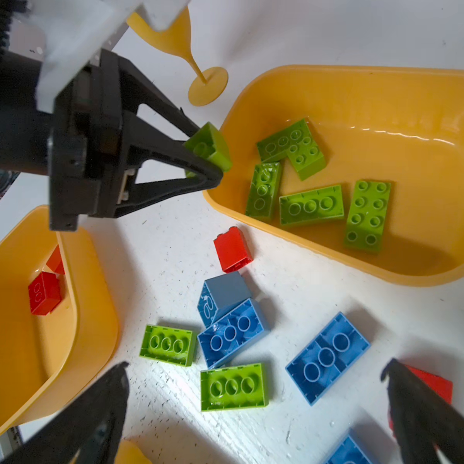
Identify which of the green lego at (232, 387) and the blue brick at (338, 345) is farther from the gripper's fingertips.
green lego

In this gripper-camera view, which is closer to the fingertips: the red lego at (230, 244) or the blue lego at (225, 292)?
blue lego

